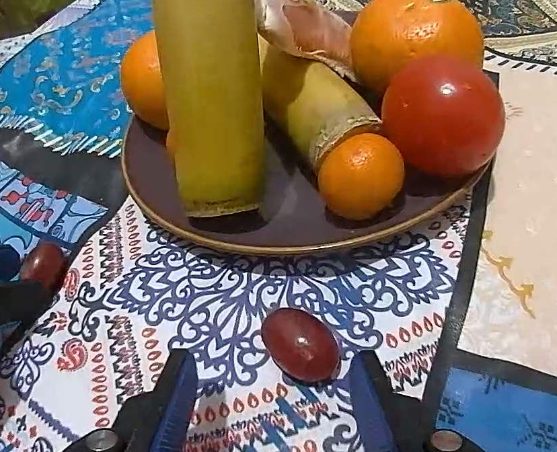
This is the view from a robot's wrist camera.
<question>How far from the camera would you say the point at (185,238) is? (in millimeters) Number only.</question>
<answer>163</answer>
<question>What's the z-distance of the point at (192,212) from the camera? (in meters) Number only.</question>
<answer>0.158</answer>
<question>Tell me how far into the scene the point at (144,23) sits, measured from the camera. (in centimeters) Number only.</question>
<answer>33.6</answer>
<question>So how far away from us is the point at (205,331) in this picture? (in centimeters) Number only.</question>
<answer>15.0</answer>
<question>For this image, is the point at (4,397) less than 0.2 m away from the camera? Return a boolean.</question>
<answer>true</answer>
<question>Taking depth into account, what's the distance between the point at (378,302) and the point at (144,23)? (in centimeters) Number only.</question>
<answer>32.8</answer>
